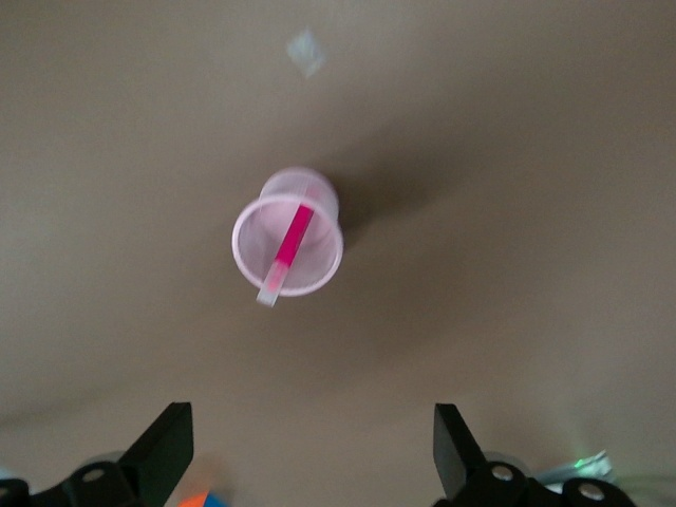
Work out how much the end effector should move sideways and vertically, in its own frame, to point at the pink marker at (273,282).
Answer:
Move the gripper 1.9 in to the left and 1.0 in up.
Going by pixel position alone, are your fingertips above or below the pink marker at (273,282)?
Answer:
In the frame, the fingertips are below the pink marker at (273,282).
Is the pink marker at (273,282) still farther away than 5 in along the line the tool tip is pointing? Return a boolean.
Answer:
true
